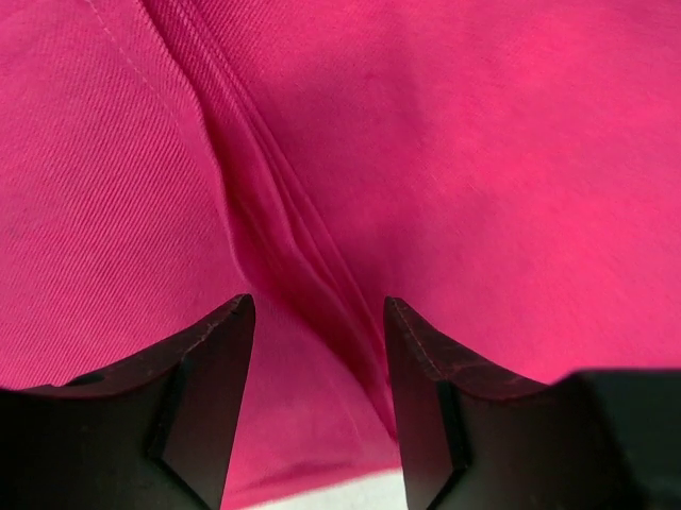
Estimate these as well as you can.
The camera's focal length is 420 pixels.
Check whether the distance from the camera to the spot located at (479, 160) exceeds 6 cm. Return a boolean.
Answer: True
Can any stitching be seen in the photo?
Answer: Yes, there are lines of stitching in view.
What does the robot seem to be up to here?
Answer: It seems to be handling a piece of bright pink fabric, perhaps to grasp or fold it.
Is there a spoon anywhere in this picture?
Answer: No, there isn't.
